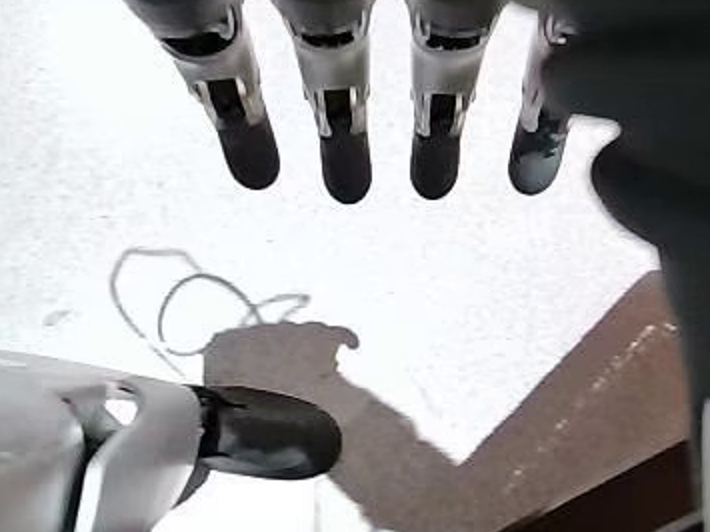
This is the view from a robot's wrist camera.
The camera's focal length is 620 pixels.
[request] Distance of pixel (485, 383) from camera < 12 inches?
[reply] no
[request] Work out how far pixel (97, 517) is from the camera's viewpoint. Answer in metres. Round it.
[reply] 0.16 metres
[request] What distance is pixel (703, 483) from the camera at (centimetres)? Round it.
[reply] 8 centimetres
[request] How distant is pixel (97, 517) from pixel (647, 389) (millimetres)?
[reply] 533 millimetres
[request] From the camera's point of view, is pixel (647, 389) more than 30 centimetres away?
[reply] yes
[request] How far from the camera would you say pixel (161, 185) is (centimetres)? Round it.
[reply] 53 centimetres
